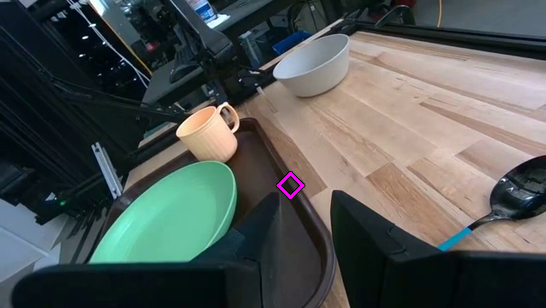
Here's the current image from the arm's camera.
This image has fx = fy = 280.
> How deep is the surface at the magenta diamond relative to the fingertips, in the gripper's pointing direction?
24.0 centimetres
